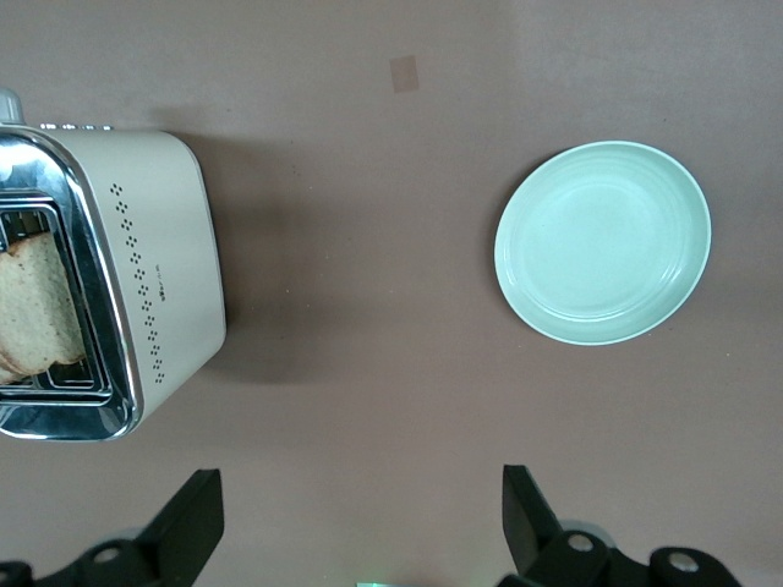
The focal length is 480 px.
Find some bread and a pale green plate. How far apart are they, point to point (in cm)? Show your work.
Bread: at (39, 323), depth: about 34.7 cm
Pale green plate: at (602, 241), depth: about 46.3 cm
Offset across the image: about 47.2 cm
Depth offset = 46.3 - 34.7 = 11.6 cm
Distance = sqrt(offset across the image^2 + depth offset^2) = sqrt(47.2^2 + 11.6^2) = 48.6 cm
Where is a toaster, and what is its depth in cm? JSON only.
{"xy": [118, 196], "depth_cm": 35.2}
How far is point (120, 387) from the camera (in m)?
0.372
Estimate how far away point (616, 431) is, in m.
0.536
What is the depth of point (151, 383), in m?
0.392
